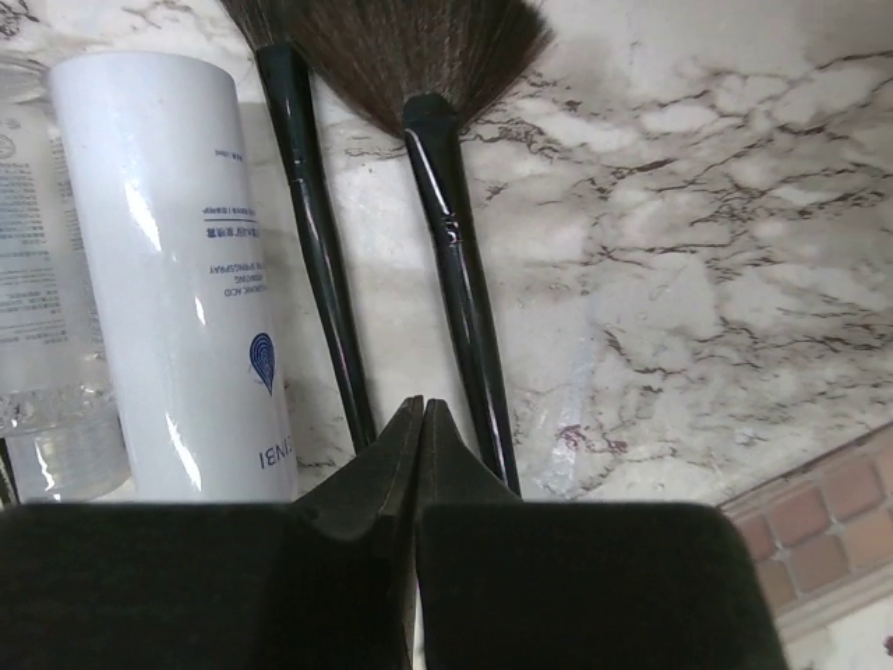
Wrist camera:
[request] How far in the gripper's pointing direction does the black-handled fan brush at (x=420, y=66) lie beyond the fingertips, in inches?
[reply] 3.5 in
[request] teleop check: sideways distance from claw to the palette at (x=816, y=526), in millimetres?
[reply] 136 mm to the right
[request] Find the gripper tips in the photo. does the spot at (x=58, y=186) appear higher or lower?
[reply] higher
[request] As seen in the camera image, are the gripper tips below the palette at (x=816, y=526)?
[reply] no
